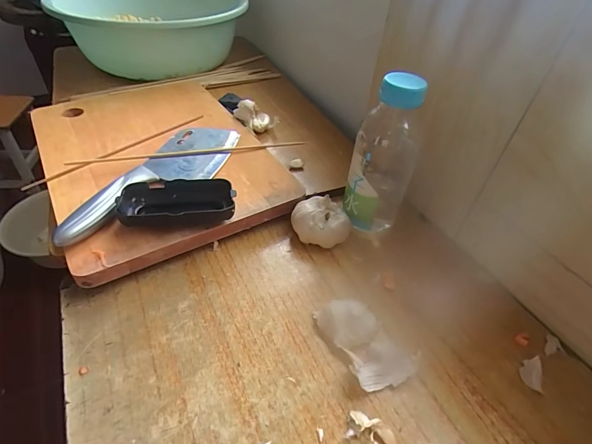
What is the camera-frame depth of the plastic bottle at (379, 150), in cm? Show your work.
Edge pixels: (403, 71), (368, 232)
True span parallel to the image plane ≈ 16.3 cm
Apparent span = √((403 − 368)² + (232 − 71)²) = 165 px
Focal length ≈ 350 px
Depth = focal length × true span / apparent span = 350 × 16.3 / 165 = 34.6 cm
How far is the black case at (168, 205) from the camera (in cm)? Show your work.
Edge pixels: (115, 207), (235, 204)
True span parallel to the image plane ≈ 11.5 cm
Apparent span = √((235 − 115)² + (207 − 204)²) = 120 px
Depth = focal length × true span / apparent span = 350 × 11.5 / 120 = 33.5 cm
